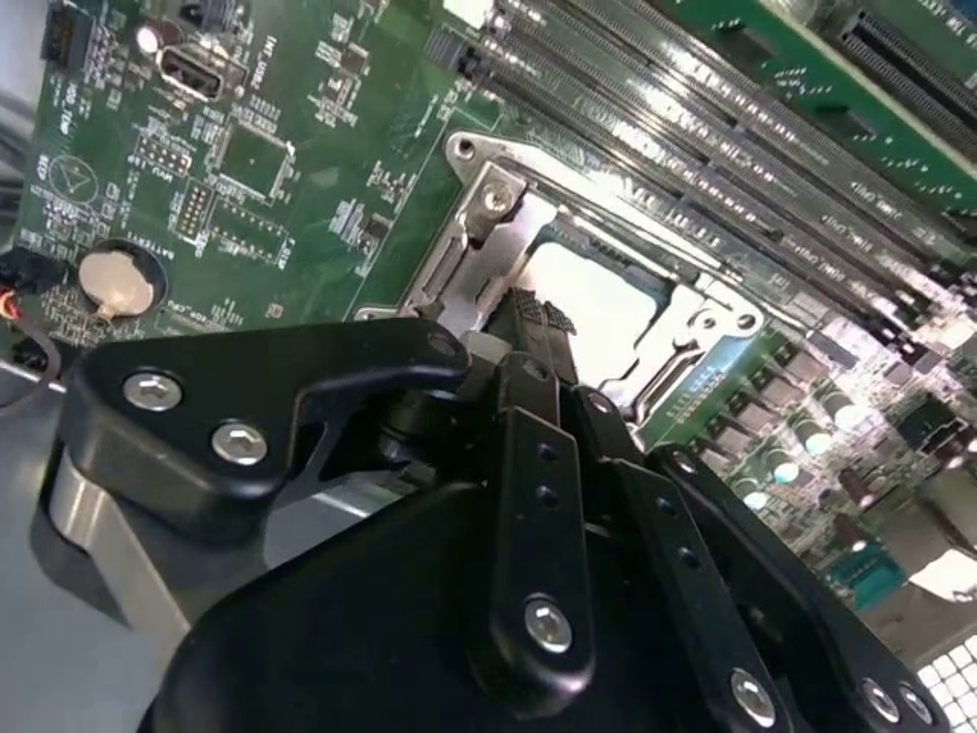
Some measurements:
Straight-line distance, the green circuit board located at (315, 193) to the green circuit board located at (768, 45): 0.11 metres.
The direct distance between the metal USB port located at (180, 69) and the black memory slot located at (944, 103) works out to 0.17 metres.
